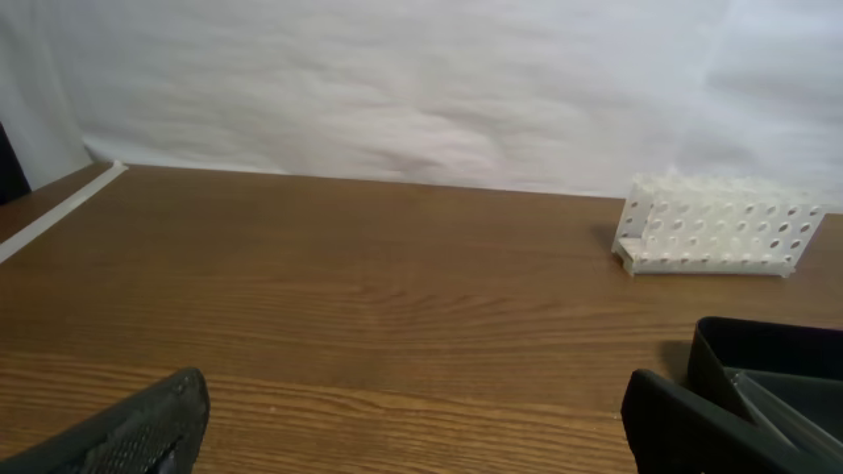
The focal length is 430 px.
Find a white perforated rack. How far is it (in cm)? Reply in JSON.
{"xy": [704, 224], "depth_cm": 42.3}
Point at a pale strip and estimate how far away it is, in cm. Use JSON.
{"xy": [59, 211], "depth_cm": 53.4}
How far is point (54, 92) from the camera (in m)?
0.629
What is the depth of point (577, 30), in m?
0.523
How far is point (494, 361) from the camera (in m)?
0.336
